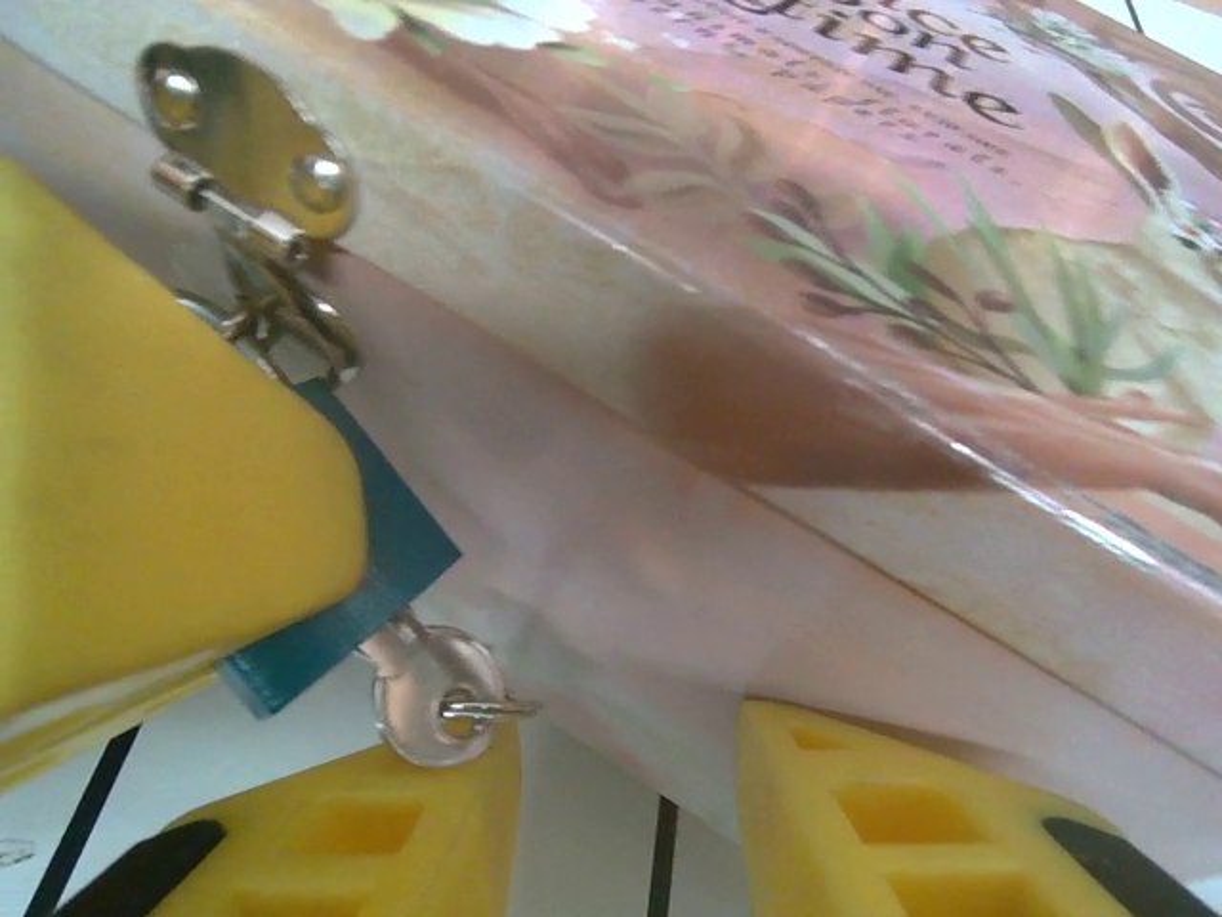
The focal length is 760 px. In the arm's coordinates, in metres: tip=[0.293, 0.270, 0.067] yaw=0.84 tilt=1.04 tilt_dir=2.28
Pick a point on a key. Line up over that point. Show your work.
Key: at (438, 700)
Where the gripper would land: (565, 811)
Gap right in the image: about -0.023 m
Gap up in the image: about 0.000 m
Image right, in the arm's axes = (cos(yaw), sin(yaw)) = (cos(0.84), sin(0.84)) = (0.667, 0.745)
Image up, in the arm's axes = (-sin(yaw), cos(yaw)) = (-0.745, 0.667)
Move = gap right * image right + gap up * image up = -0.023 * (0.667, 0.745) + 0.000 * (-0.745, 0.667) = (-0.015, -0.017) m
Target = tip + move = (0.293, 0.270) + (-0.015, -0.017) = (0.278, 0.253) m
Distance to move = sqrt((-0.015)^2 + (-0.017)^2) = 0.023 m
Lined up before moving (within 0.02 m)? 0.023 >= 0.02, so no
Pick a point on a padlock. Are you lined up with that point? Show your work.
Padlock: at (396, 545)
Where the gripper would land: (565, 811)
Gap right in the image: about -0.028 m
Gap up in the image: about 0.011 m
Image right, in the arm's axes = (cos(yaw), sin(yaw)) = (cos(0.84), sin(0.84)) = (0.667, 0.745)
Image up, in the arm's axes = (-sin(yaw), cos(yaw)) = (-0.745, 0.667)
Move = gap right * image right + gap up * image up = -0.028 * (0.667, 0.745) + 0.011 * (-0.745, 0.667) = (-0.027, -0.014) m
Target = tip + move = (0.293, 0.270) + (-0.027, -0.014) = (0.266, 0.256) m
Distance to move = sqrt((-0.027)^2 + (-0.014)^2) = 0.030 m
Lined up (within 0.02 m)? 0.030 >= 0.02, so no
